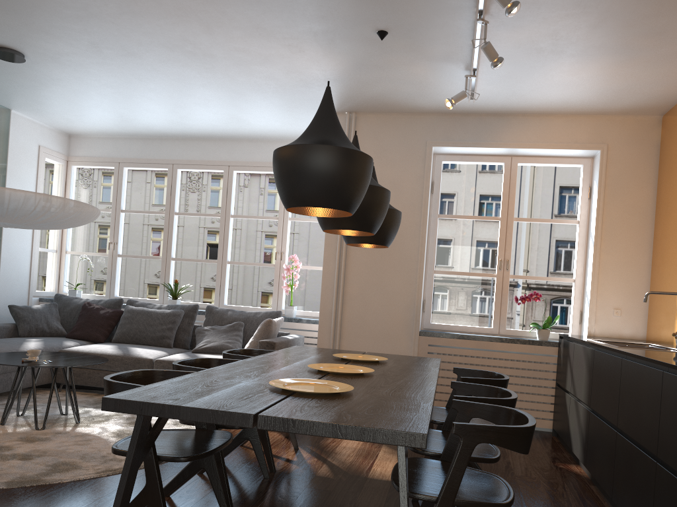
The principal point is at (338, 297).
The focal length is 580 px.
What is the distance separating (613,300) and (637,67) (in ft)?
6.27

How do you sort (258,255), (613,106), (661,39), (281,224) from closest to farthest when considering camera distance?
(661,39)
(613,106)
(281,224)
(258,255)

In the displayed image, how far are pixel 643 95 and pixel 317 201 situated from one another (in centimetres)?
352

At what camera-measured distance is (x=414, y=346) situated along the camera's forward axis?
530cm

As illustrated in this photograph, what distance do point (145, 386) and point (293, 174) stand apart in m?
0.99

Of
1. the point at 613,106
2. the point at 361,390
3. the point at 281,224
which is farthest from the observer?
the point at 281,224

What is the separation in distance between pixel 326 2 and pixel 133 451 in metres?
2.74

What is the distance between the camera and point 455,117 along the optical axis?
5268 mm

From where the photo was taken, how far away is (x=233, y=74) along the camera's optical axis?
15.4ft

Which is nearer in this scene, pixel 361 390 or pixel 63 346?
pixel 361 390

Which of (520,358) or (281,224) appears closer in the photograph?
(520,358)

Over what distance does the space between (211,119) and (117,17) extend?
2.18 metres

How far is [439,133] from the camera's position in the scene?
5.29 metres

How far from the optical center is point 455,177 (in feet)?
183

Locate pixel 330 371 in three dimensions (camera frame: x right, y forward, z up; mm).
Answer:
(-42, 2985, -381)

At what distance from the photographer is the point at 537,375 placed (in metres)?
5.10

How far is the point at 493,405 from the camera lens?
242cm

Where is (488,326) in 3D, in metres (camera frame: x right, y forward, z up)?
(13.81, 53.91, -2.68)

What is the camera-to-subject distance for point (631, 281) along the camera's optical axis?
16.3 ft

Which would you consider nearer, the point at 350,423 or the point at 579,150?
the point at 350,423

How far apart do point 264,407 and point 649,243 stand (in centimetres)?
422

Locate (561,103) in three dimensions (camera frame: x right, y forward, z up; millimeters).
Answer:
(1832, 4799, 1596)

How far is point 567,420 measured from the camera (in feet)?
14.7
